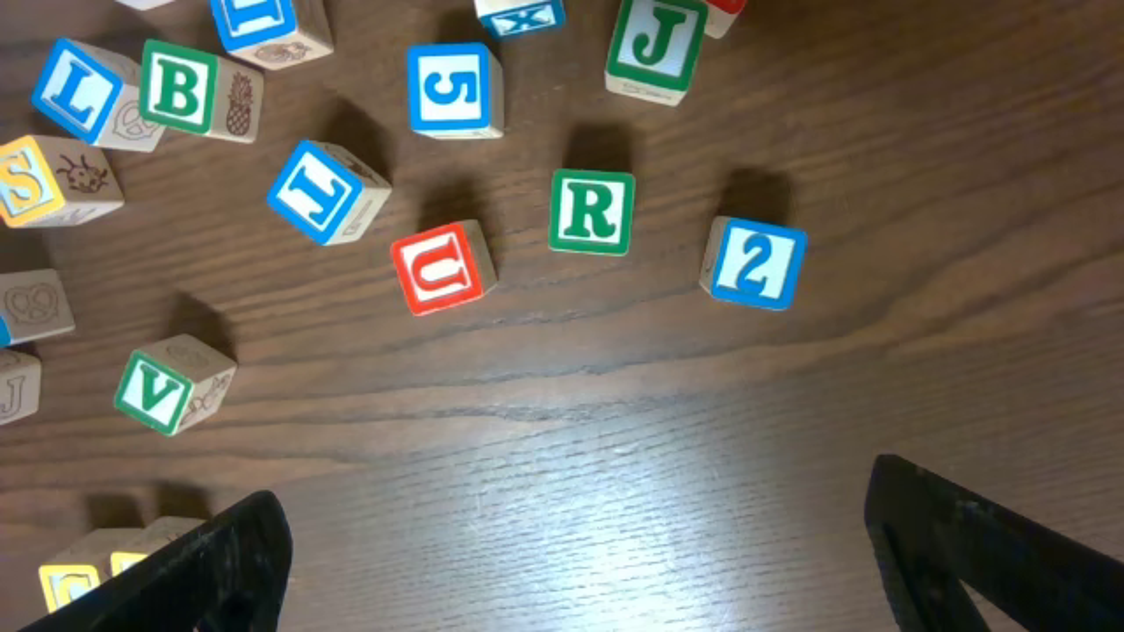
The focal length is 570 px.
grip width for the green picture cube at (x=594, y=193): 29 millimeters
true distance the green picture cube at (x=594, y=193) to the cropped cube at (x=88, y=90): 199 millimeters
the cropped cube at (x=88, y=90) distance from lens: 218 millimeters
